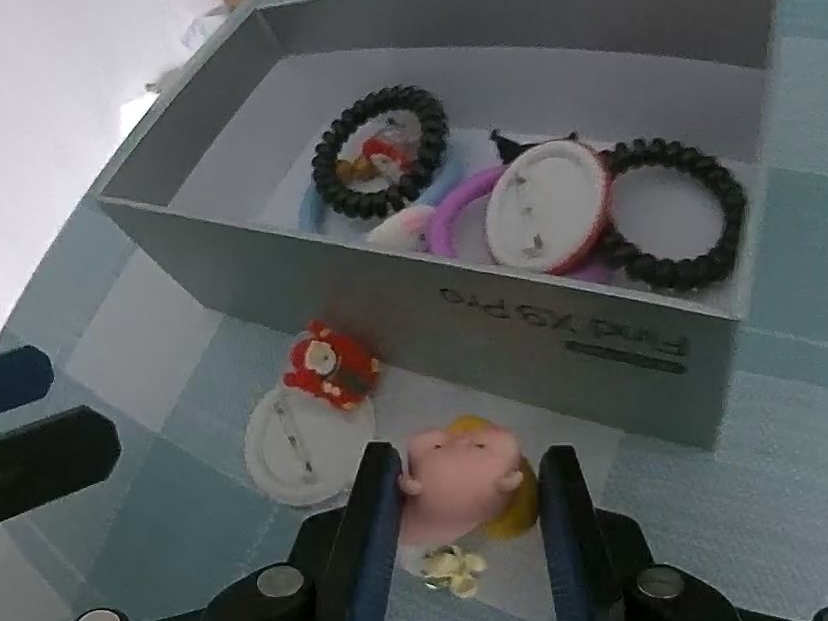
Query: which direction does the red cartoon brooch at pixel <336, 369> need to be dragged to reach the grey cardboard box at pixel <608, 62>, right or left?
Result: Right
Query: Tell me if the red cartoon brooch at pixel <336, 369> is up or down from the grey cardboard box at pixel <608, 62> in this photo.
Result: Down
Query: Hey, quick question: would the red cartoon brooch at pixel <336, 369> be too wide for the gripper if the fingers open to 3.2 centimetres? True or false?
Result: False
